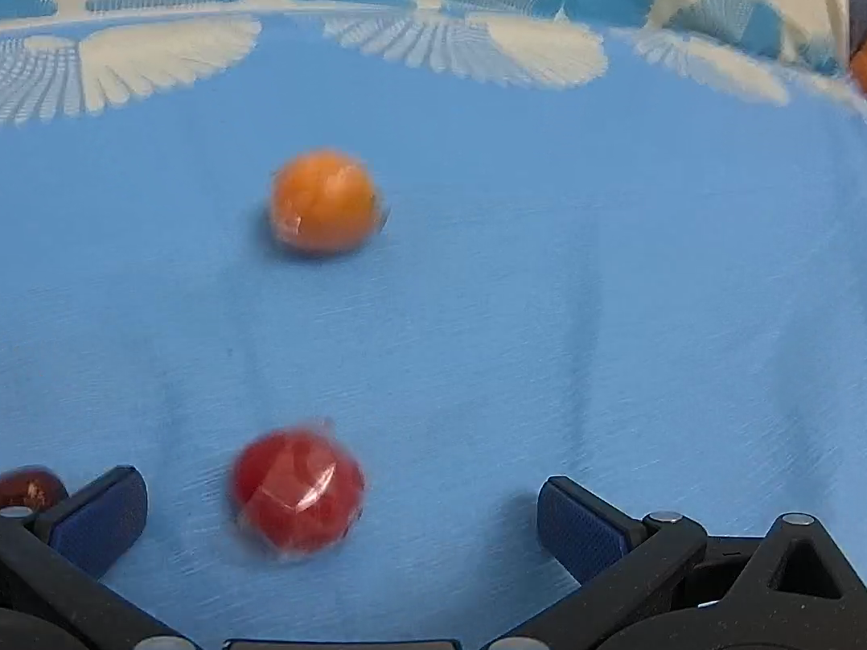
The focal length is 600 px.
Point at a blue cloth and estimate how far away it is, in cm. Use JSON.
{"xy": [654, 285], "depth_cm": 22.3}
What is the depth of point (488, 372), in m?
0.182
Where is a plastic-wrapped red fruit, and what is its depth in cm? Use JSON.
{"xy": [297, 485], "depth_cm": 12.6}
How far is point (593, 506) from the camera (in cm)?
10.6
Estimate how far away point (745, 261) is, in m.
0.246
